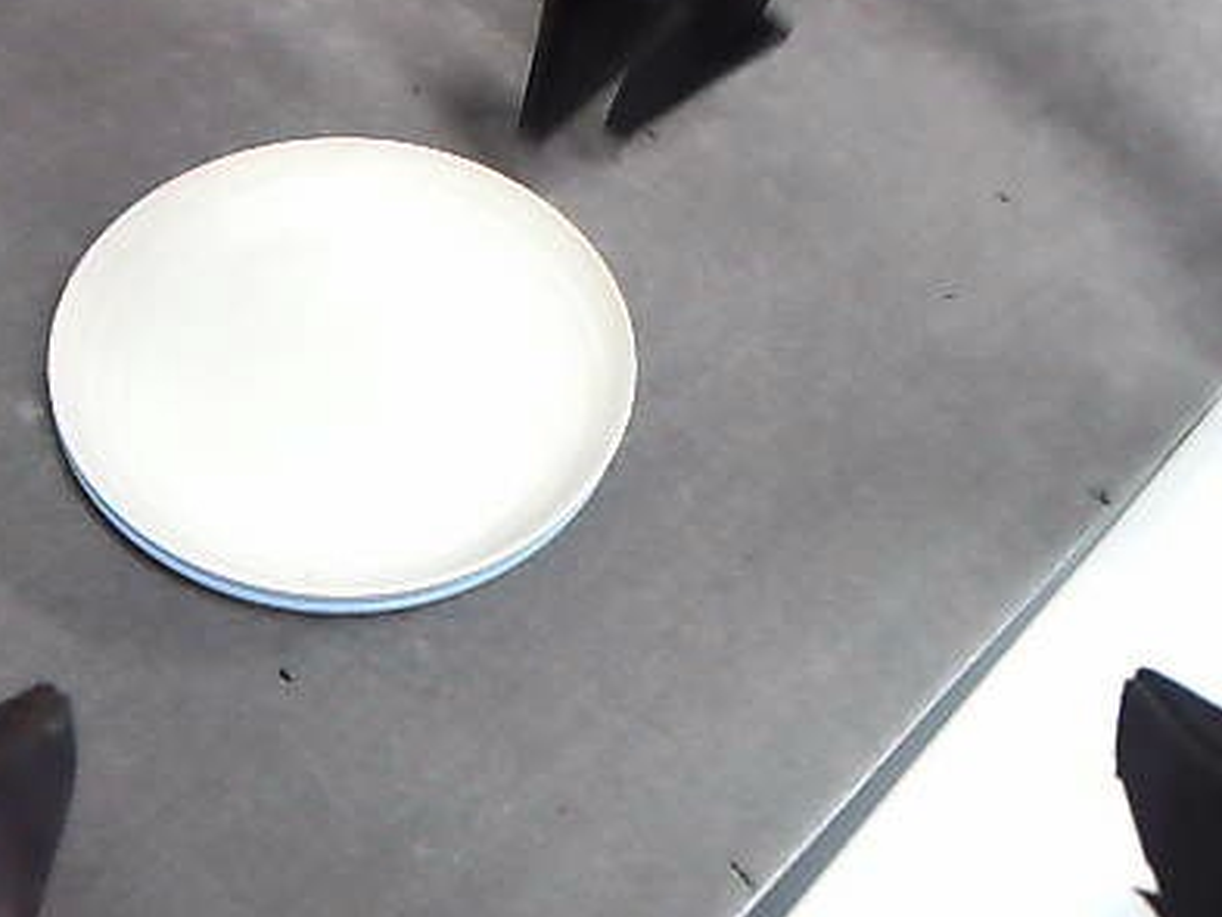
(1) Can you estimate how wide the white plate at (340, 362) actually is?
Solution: 8.1 inches.
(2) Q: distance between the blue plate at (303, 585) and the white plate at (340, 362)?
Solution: 3.6 inches.
